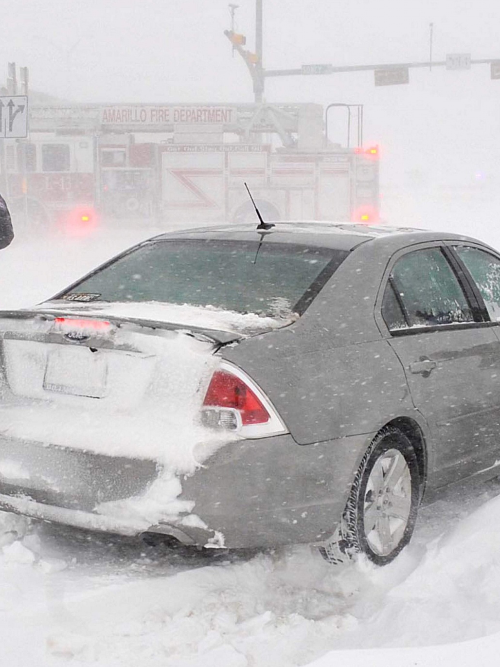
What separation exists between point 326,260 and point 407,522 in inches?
44.3

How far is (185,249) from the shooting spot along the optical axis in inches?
182

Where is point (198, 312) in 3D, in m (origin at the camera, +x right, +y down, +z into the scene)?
(-0.19, -0.08, 3.88)

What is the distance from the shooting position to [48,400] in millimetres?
3786

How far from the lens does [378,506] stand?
4.09 metres

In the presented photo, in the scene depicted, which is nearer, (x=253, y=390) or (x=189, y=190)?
(x=253, y=390)

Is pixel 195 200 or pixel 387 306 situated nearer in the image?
pixel 387 306

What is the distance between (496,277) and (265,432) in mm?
2191

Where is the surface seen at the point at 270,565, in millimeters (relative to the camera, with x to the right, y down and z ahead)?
(80, 902, 4056)

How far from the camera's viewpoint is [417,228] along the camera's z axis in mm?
4992

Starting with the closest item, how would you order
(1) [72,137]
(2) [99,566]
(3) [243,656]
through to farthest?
(3) [243,656]
(2) [99,566]
(1) [72,137]

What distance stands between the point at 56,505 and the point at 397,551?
1.40 meters

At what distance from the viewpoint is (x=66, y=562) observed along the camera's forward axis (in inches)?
156

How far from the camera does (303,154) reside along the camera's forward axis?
23879 mm

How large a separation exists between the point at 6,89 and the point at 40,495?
2333 cm

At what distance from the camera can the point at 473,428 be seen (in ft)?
15.2

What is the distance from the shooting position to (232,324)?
3.74m

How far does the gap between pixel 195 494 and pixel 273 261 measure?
48.1 inches

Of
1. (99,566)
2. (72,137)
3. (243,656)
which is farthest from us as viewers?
(72,137)

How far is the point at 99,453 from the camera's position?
11.8ft

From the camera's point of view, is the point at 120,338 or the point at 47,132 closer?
the point at 120,338

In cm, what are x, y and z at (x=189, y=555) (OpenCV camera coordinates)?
(-24, 88, 410)

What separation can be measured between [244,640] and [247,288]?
55.7 inches
